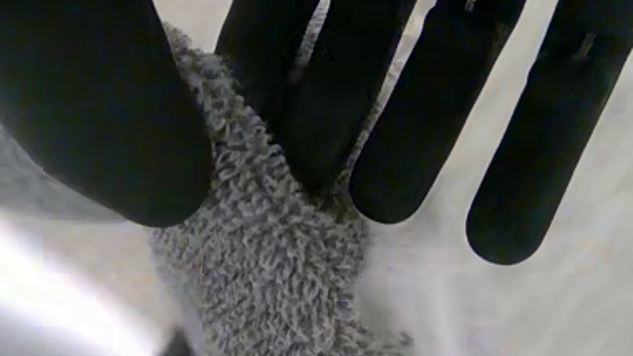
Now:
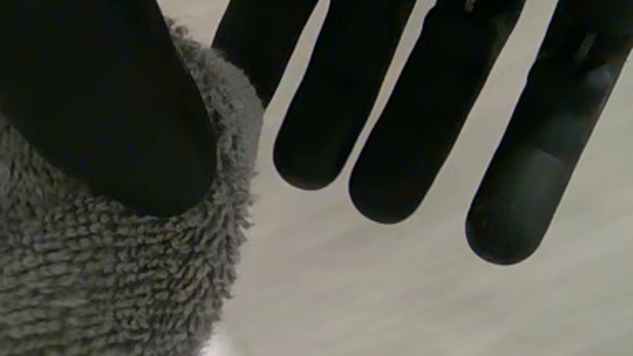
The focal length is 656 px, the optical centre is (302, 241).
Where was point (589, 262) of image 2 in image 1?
[568, 279]
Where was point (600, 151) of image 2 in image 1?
hidden
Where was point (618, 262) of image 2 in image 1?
[591, 270]
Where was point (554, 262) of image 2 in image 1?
[540, 290]
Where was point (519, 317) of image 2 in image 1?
[533, 346]
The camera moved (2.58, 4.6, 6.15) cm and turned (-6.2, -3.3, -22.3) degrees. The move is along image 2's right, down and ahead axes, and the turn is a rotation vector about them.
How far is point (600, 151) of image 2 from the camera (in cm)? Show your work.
In image 1: hidden, so can't triangulate
Depth ≈ 45.7 cm
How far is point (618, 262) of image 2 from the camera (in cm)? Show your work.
In image 1: (591, 270)
Lens distortion: small
With the camera's turn undone = (591, 270) rotated by (6.2, 3.3, 22.3) degrees = (614, 318)
Shift in y = 318 − 262 = 56 px
Pixels from centre = 318 − 241 = 77 px
Depth = (focal length × move down − pixels from centre × move ahead) ÷ shift = (656 × 4.6 − 77 × 6.15) ÷ 56 = (3017.6 − 473.55) ÷ 56 = 2544.05 ÷ 56 = 45.4 cm
